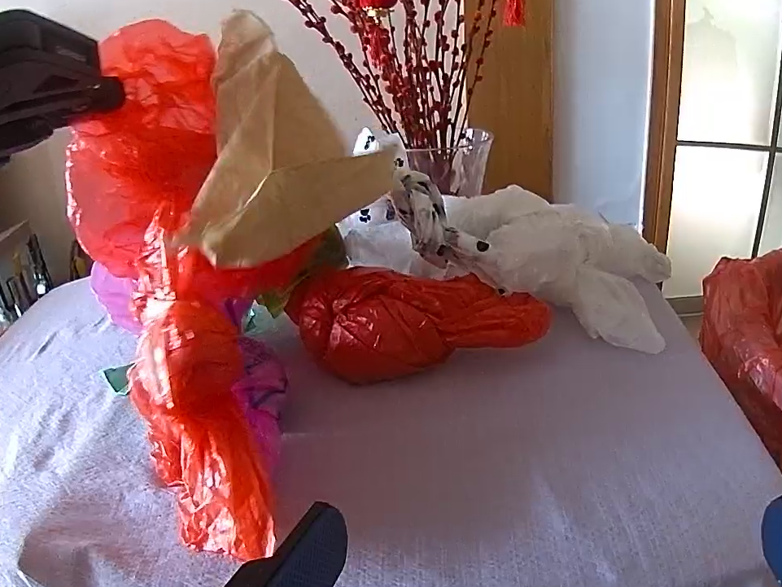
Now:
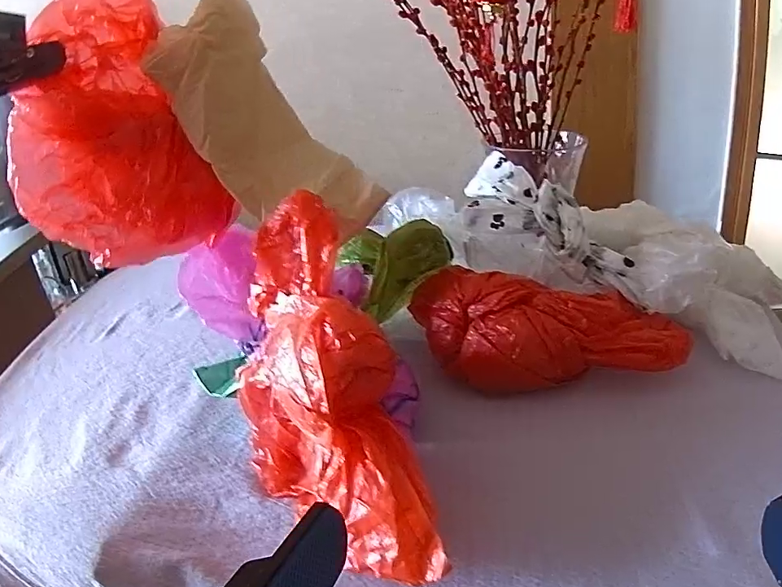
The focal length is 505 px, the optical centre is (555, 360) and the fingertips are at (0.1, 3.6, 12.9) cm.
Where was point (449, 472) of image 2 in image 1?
[311, 458]
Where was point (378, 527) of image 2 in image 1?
[221, 511]
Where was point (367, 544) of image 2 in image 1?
[217, 527]
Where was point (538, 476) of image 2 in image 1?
[393, 457]
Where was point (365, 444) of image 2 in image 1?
[211, 434]
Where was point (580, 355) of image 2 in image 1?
[439, 338]
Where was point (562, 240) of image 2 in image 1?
[416, 229]
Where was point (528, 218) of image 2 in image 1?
[390, 210]
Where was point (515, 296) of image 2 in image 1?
[373, 287]
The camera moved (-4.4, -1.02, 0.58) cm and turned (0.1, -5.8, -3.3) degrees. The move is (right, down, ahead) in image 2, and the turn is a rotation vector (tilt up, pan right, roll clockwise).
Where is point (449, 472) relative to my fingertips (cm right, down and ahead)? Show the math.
Match in image 1: (311, 458)
Lens distortion: too large to triangulate
Estimated depth ≈ 21.0 cm
Right of the camera ≈ -4.6 cm
Down from the camera ≈ 4.8 cm
Offset = (right, down, depth) − fingertips = (-4.6, 4.8, 21.0) − (0.1, 3.6, 12.9) = (-4.7, 1.2, 8.1) cm
Would the fingertips close on that exact spot? no
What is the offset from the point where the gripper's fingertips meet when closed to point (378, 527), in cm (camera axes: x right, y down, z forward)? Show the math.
Match in image 1: (221, 511)
Lens distortion: too large to triangulate
Estimated depth ≈ 14.1 cm
Right of the camera ≈ -5.4 cm
Down from the camera ≈ 5.1 cm
Offset = (right, down, depth) − fingertips = (-5.4, 5.1, 14.1) − (0.1, 3.6, 12.9) = (-5.5, 1.5, 1.2) cm
Would the fingertips close on that exact spot? no
